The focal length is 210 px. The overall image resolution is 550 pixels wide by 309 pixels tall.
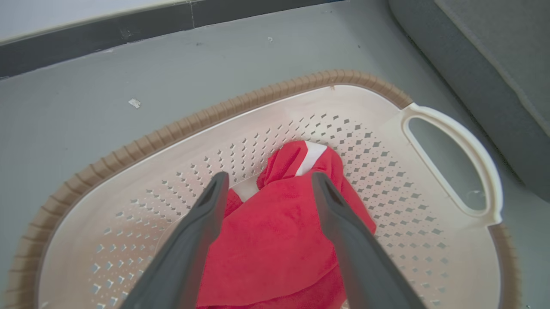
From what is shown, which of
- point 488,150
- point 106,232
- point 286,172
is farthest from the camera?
point 488,150

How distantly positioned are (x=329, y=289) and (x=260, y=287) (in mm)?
82

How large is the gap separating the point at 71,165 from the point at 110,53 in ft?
0.567

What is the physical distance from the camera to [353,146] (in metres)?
0.233

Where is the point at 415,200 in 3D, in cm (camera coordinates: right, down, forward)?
(13.4, 4.8, 19.9)

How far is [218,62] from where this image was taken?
0.338 m

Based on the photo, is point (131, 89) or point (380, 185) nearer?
point (380, 185)

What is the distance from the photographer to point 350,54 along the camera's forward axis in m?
0.403

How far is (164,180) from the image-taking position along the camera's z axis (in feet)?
0.507

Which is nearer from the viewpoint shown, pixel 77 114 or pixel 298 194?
pixel 298 194

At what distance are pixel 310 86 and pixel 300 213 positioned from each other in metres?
0.122

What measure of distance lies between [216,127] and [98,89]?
0.261m

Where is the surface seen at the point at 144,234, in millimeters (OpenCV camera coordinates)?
(-116, 77, 188)

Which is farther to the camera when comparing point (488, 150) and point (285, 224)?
point (488, 150)

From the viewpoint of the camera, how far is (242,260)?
186mm

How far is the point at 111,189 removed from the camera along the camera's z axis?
12.1cm

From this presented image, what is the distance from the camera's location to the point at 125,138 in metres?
0.269

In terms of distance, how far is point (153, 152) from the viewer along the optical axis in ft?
0.401

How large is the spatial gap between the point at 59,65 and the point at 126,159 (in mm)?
308

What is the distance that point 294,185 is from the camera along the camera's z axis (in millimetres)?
208

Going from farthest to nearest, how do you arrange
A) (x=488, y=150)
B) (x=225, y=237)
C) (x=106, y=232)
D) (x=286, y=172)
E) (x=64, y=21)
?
(x=488, y=150) → (x=64, y=21) → (x=286, y=172) → (x=225, y=237) → (x=106, y=232)

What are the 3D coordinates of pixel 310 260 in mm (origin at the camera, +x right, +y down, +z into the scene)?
(37, 114, 217)

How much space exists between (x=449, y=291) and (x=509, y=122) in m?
0.313
